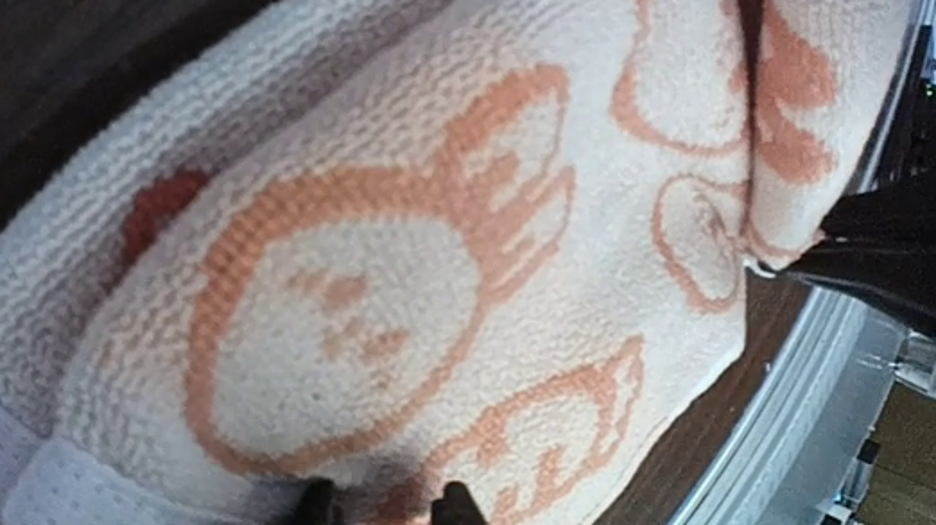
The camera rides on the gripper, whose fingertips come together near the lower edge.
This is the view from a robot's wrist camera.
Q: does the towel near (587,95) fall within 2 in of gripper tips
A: no
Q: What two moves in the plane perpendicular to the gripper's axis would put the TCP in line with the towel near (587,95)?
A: 1.1 in to the right, 2.6 in up
